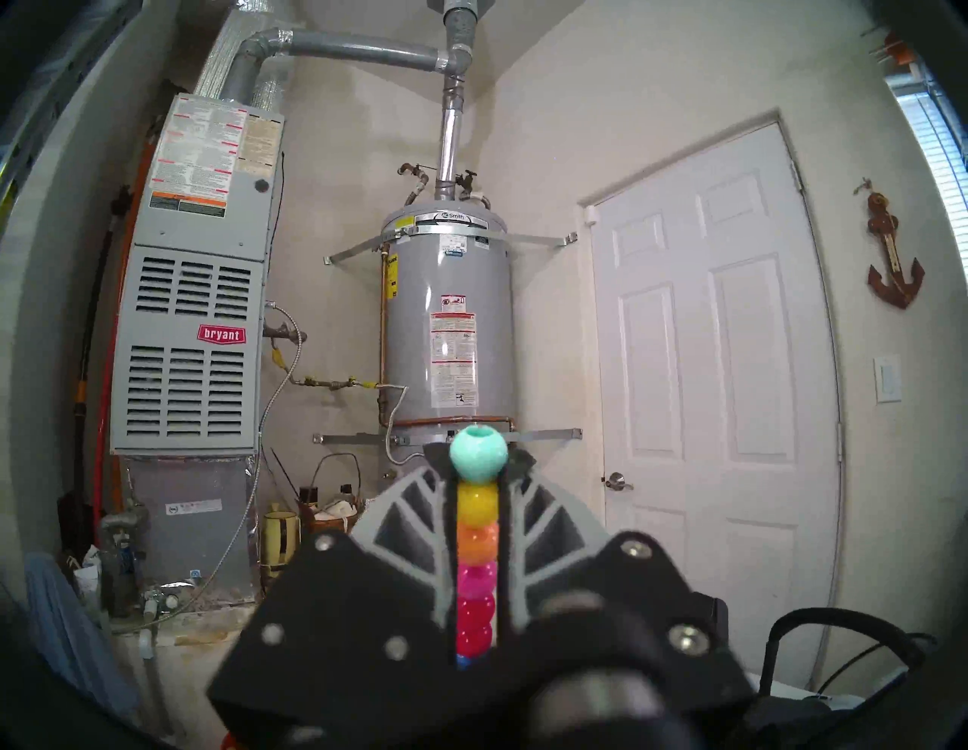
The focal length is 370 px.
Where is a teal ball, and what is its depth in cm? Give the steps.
Location: (478, 449)
Endpoints: (455, 468), (504, 440)
Span in the image = √((504 − 455)² + (468 − 440)²) = 56 px
True span ≈ 1.7 cm
Depth = focal length × true span / span in the image = 370 × 1.7 / 56 = 11.2 cm
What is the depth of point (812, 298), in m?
0.89
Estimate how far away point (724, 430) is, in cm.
109.2
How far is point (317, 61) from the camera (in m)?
1.80
